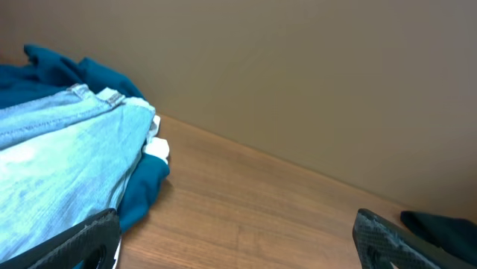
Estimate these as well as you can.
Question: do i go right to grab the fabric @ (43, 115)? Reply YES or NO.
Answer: NO

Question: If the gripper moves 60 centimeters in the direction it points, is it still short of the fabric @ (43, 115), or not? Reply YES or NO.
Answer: NO

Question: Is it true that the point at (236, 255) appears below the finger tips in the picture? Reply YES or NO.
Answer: YES

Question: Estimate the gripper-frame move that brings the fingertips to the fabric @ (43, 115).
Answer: 31.2 centimeters to the left, 6.8 centimeters down and 28.5 centimeters forward

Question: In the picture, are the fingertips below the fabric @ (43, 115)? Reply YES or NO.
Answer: YES

